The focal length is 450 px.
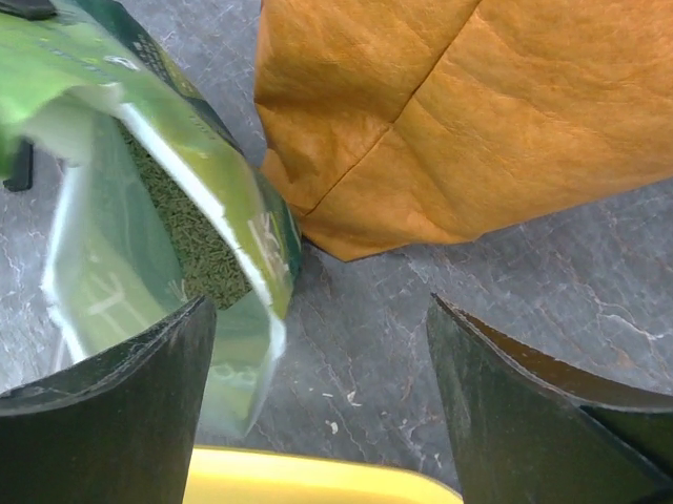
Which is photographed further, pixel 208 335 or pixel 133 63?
pixel 133 63

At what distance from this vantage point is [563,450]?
66 mm

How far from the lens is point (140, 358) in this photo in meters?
0.093

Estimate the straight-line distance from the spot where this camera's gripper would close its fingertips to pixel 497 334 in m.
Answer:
0.060

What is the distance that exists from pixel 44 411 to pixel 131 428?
27 millimetres

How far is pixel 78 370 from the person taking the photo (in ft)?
0.285

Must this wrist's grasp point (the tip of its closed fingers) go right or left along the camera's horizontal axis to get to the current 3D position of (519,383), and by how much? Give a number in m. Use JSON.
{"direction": "right", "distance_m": 0.038}

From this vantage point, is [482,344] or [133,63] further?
[133,63]

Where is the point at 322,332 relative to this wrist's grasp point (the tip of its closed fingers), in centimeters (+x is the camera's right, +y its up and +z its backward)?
(-0.6, -4.5, -20.4)

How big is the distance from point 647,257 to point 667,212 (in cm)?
4.3

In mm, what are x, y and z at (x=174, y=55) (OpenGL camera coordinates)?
(-162, 196, -446)

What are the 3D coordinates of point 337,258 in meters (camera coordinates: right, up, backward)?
(0.000, -0.006, -0.370)

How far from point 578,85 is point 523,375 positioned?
0.141m

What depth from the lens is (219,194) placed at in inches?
7.00

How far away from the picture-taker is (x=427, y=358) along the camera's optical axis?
0.342 meters

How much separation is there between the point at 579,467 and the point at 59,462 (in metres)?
0.072

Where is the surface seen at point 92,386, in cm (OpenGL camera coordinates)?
(-4.3, -2.4, -7.7)

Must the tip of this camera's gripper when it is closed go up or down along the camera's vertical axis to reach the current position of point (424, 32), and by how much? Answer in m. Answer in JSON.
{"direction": "up", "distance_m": 0.114}

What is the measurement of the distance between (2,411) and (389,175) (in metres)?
0.268

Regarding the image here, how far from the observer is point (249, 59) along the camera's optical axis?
43.7cm

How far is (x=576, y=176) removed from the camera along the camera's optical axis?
0.706 feet

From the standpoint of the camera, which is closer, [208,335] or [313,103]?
[208,335]

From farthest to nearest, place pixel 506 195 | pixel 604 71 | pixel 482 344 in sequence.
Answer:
pixel 506 195 > pixel 604 71 > pixel 482 344

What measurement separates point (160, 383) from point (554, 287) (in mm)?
325

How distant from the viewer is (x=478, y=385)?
0.102 metres

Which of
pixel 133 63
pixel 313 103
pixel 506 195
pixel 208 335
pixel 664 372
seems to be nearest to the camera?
pixel 208 335

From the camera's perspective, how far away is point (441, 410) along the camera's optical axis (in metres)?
0.330
